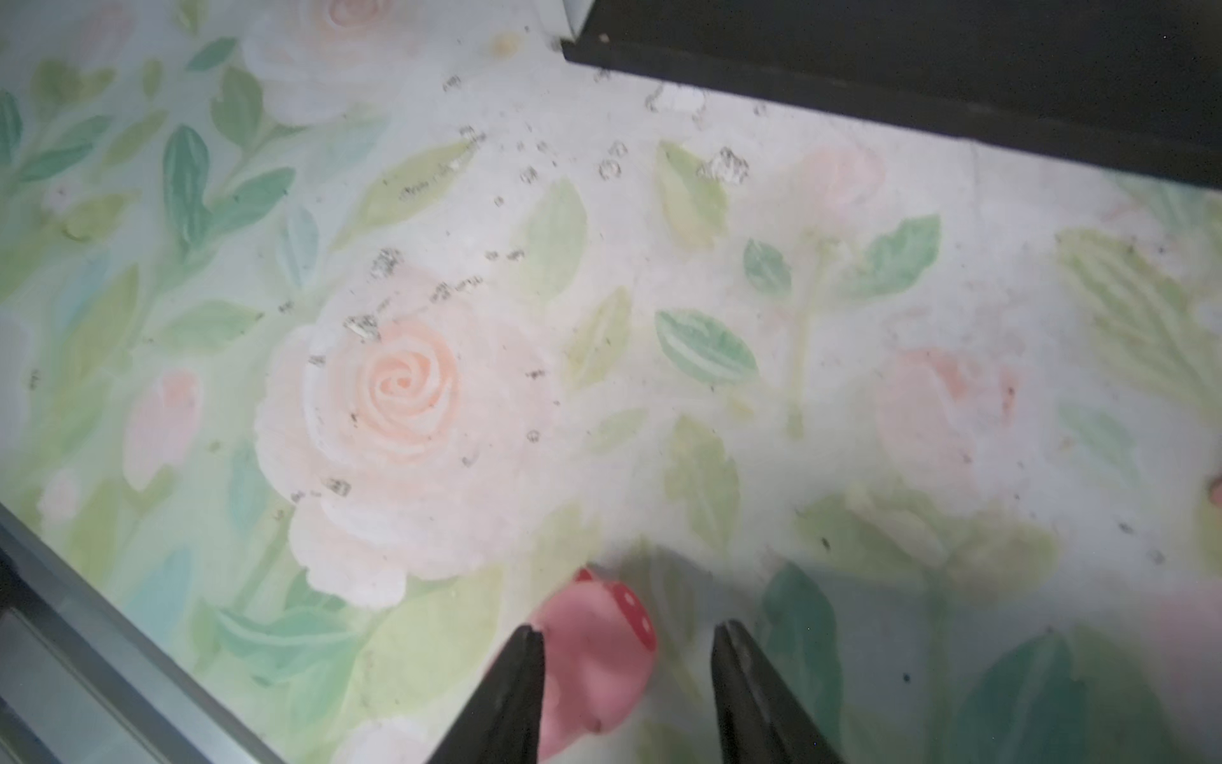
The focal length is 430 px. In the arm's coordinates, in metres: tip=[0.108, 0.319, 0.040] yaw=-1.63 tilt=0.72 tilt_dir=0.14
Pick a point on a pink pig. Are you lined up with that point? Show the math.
Pink pig: at (590, 654)
Going straight down, the gripper lands at: (626, 626)
Offset right in the picture ≈ -0.009 m
Offset up in the picture ≈ -0.006 m
Picture right, in the arm's axes = (cos(yaw), sin(yaw)) = (cos(-1.63), sin(-1.63)) = (-0.059, -0.998)
Picture up, in the arm's axes = (-sin(yaw), cos(yaw)) = (0.998, -0.059)
Move = offset right × picture right + offset up × picture up = -0.009 × (-0.059, -0.998) + (-0.006) × (0.998, -0.059) = (-0.005, 0.009) m
Goal = tip + move = (0.108, 0.319) + (-0.005, 0.009) = (0.103, 0.328) m
Distance to move = √((-0.005)² + 0.009²) = 0.010 m
Lined up (within 0.02 m)? 0.010 < 0.02, so yes
